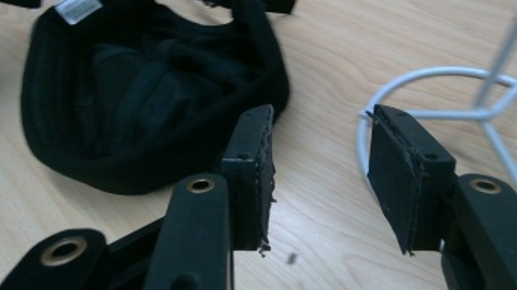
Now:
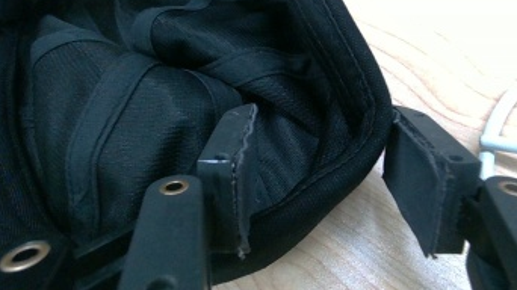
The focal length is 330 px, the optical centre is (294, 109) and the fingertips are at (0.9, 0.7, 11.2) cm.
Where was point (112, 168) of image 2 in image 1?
[144, 123]
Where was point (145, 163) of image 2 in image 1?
[163, 120]
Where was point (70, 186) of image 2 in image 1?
[114, 133]
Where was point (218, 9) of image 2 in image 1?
[211, 41]
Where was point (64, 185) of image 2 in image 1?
[110, 132]
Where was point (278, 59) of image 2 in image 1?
[245, 67]
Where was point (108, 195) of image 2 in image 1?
[137, 137]
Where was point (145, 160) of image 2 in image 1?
[163, 119]
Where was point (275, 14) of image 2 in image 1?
[244, 46]
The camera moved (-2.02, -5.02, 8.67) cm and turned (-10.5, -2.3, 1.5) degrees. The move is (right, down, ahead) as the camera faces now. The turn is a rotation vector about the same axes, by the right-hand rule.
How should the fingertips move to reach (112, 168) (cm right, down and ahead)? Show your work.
Match in image 1: (144, 123)
Lens distortion: small
With the camera's turn undone = (144, 123) rotated by (10.5, 2.3, -1.5) degrees = (158, 66)
Parallax in y = 66 - 168 = -102 px
Pixels from centre = 66 - 109 = -43 px
Depth = (focal length * move down - pixels from centre * move ahead) / parallax = (330 * (-5.02) - (-43) * 8.67) / (-102) = (-1656.6 - (-372.81)) / (-102) = -1283.79 / (-102) = 12.6 cm
Right of the camera = (x - centre x) * depth / focal length = (112 - 294) * 12.6 / 330 = -6.9 cm
Down from the camera = (y - centre y) * depth / focal length = (168 - 109) * 12.6 / 330 = 2.3 cm
From the fingertips = (right, down, depth) - fingertips = (-6.9, 2.3, 12.6) - (0.9, 0.7, 11.2) = (-7.8, 1.6, 1.4) cm
If I closed now, would that point be between the fingertips? no
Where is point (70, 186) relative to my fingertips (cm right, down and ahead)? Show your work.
Match in image 1: (114, 133)
Lens distortion: small
With the camera's turn undone = (114, 133) rotated by (10.5, 2.3, -1.5) degrees = (130, 77)
Parallax in y = 77 - 186 = -109 px
Pixels from centre = 77 - 109 = -32 px
Depth = (focal length * move down - pixels from centre * move ahead) / parallax = (330 * (-5.02) - (-32) * 8.67) / (-109) = (-1656.6 - (-277.44)) / (-109) = -1379.16 / (-109) = 12.7 cm
Right of the camera = (x - centre x) * depth / focal length = (70 - 294) * 12.7 / 330 = -8.6 cm
Down from the camera = (y - centre y) * depth / focal length = (186 - 109) * 12.7 / 330 = 3.0 cm
From the fingertips = (right, down, depth) - fingertips = (-8.6, 3.0, 12.7) - (0.9, 0.7, 11.2) = (-9.5, 2.3, 1.5) cm
If I closed now, would that point be between the fingertips? no
